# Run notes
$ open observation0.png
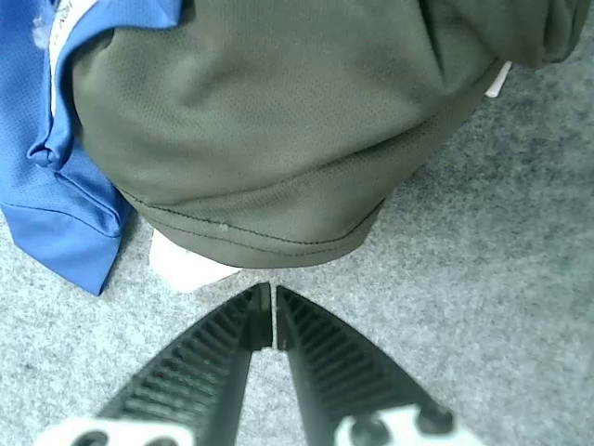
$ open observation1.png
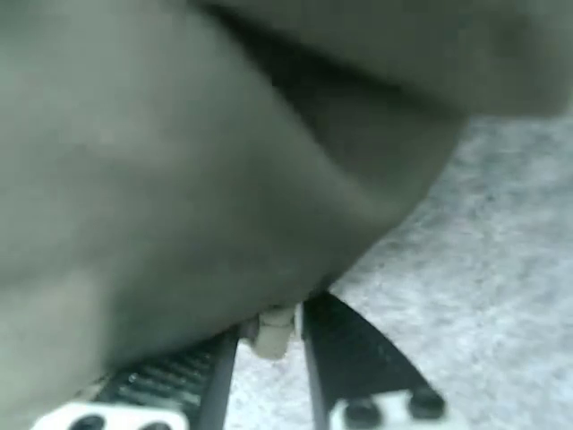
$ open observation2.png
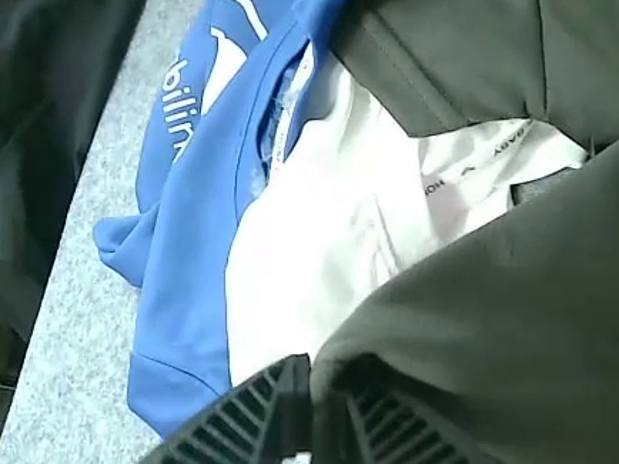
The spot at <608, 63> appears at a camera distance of 20 cm.
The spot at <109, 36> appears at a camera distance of 48 cm.
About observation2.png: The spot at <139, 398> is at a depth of 28 cm.
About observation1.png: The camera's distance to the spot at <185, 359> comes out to 9 cm.
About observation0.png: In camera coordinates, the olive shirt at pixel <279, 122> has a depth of 14 cm.
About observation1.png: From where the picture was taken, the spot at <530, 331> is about 12 cm away.
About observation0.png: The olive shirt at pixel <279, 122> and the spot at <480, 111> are 8 cm apart.
